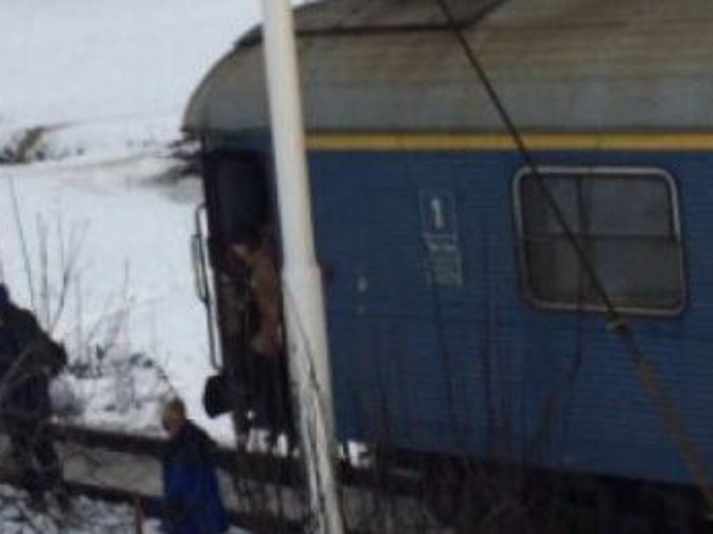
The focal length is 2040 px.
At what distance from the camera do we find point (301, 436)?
8405 millimetres

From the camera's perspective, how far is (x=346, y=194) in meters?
12.6

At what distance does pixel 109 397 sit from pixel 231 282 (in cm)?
556

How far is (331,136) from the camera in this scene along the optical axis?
1258 cm

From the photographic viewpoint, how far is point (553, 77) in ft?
38.1

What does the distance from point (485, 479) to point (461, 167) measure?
370 centimetres

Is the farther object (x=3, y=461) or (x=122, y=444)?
(x=122, y=444)

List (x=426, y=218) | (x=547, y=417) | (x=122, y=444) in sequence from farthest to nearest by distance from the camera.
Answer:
(x=122, y=444)
(x=426, y=218)
(x=547, y=417)

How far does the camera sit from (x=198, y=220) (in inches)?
541

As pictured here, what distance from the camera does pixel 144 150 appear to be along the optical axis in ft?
113

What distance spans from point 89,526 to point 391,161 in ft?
11.9

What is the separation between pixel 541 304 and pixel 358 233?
1.35 m

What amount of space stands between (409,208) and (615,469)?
1.94 meters

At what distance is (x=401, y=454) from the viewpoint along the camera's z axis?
476 inches

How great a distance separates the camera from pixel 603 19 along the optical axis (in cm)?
1185

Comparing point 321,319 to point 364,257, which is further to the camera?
point 364,257

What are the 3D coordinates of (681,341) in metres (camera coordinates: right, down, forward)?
(1.76, 0.41, 11.30)

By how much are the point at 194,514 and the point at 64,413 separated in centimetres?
477

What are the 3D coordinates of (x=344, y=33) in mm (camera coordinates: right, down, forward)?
(-78, -1477, 12942)

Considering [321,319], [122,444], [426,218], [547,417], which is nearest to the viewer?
[547,417]

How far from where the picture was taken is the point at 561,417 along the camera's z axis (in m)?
11.9

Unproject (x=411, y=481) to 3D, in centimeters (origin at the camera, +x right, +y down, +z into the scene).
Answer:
(29, 112, 1072)

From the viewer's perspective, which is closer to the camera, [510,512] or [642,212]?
[510,512]
